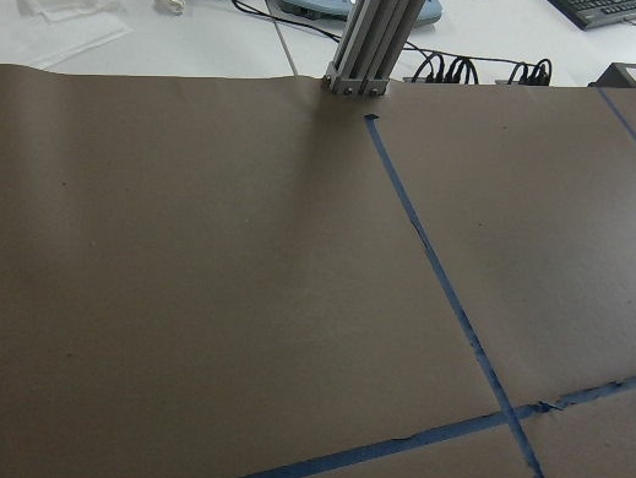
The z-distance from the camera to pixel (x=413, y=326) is 19.3 in.
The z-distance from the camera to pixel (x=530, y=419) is 18.6 in.
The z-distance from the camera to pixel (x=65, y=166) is 19.1 in.
